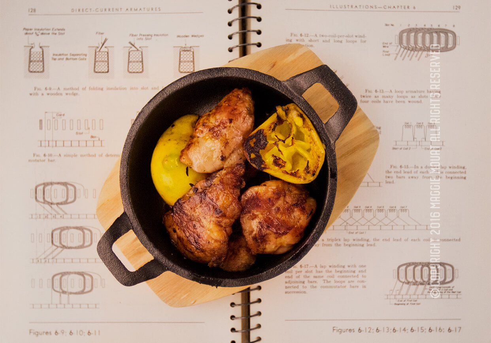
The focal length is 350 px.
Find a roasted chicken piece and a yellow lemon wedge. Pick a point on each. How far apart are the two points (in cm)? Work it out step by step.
Roasted chicken piece: pixel (207, 216), depth ≈ 24.2 cm
Yellow lemon wedge: pixel (170, 163), depth ≈ 25.7 cm
Offset in the image plane ≈ 4.6 cm
Depth offset = 25.7 - 24.2 = 1.5 cm
Total distance = √(offset in the image plane² + depth offset²) = √(4.6² + 1.5²) = 4.8 cm
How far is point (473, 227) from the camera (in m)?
0.32
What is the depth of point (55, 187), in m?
0.32
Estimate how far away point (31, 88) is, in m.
0.32
